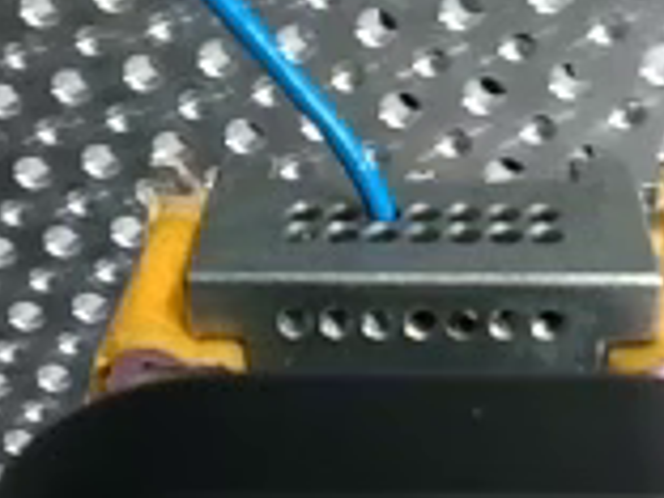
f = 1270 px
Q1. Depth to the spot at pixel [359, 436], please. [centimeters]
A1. 8.4 centimeters

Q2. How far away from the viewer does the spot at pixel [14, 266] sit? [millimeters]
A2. 347 millimeters

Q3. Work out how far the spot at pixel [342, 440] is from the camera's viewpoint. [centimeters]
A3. 8.4 centimeters

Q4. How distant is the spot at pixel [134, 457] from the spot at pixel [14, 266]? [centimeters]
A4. 27.3 centimeters

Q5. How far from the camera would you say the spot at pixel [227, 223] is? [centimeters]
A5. 12.6 centimeters

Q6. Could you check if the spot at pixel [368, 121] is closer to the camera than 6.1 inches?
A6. Nope

